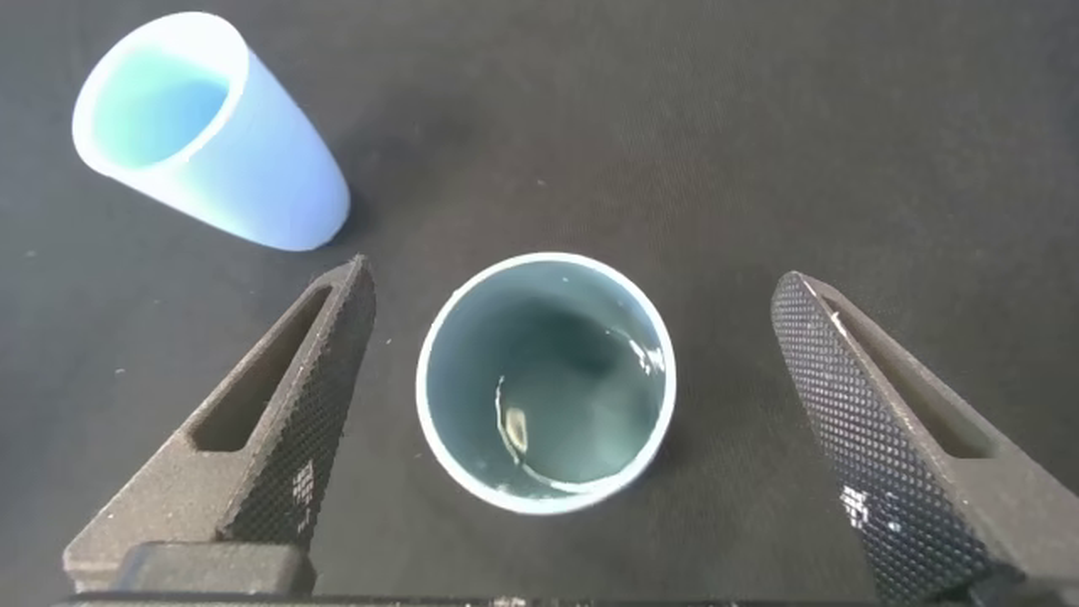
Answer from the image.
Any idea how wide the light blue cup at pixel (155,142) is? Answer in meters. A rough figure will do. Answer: Close to 0.07 m.
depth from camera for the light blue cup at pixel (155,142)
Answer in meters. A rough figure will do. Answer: Approximately 0.24 m.
